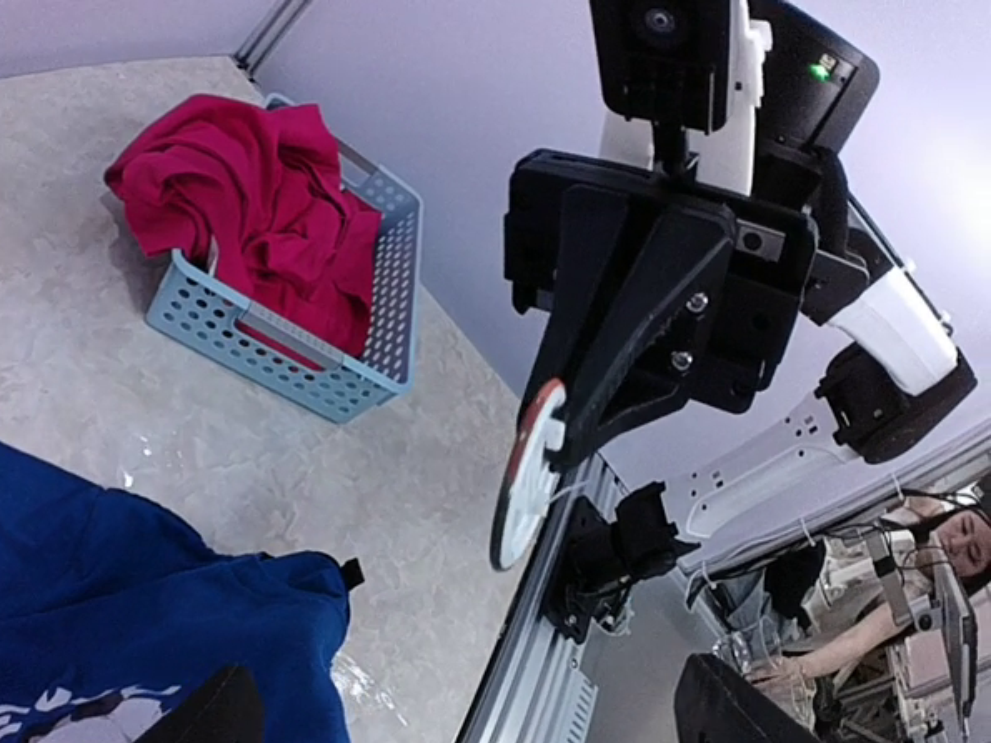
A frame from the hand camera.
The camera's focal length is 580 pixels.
Tell me whether the disc is above or below the gripper axis in the wrist view, and how far. (Unit: inches) A rough figure will do. Answer: 1 inch up.
How much farther forward along the gripper's axis is the blue T-shirt garment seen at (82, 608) than the fingertips (inches)? A rough figure will do. Answer: 5 inches.
Is the disc sitting left or right of the fingertips? Answer: Right.
L/R offset to the blue T-shirt garment from the tips (inches)? A rough figure will do. Answer: 8 inches to the left.
